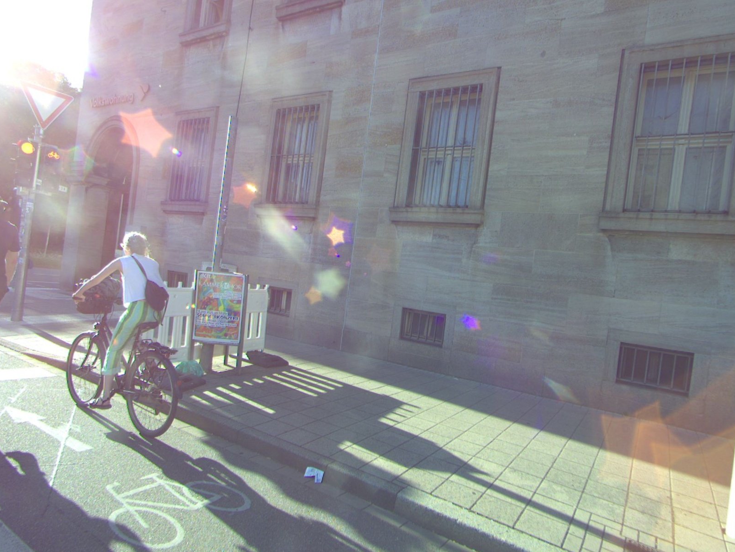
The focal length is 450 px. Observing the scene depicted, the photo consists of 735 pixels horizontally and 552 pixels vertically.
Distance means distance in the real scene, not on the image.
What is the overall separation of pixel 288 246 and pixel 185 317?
12.2 ft

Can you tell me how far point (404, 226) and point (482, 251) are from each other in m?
1.48

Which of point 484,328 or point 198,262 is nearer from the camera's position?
point 484,328

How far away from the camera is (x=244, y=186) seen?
10146 millimetres

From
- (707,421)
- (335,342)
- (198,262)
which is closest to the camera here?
(707,421)

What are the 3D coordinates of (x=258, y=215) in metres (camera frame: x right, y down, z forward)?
(-2.30, -1.22, 9.68)

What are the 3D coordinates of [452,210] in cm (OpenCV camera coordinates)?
(136, -100, 721)

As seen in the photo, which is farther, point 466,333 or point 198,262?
point 198,262

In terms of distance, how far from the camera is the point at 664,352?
5752mm

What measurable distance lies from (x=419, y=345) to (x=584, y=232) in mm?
3014

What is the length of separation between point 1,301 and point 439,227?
5.65 m

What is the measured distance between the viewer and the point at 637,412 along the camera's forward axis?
571cm

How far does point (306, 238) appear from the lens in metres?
9.05

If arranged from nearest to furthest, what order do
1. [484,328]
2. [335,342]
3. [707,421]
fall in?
[707,421] < [484,328] < [335,342]

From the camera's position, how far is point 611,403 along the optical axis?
5.91 meters

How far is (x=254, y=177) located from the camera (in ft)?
32.8

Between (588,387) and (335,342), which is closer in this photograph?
(588,387)

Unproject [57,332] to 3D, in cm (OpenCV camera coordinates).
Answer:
(-532, 94, 795)

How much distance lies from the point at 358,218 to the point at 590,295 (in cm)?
413

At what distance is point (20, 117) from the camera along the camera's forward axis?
36.2m

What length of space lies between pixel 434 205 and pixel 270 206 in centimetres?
352

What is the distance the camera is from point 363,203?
27.5 feet

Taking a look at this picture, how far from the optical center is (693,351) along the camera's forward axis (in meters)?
5.49
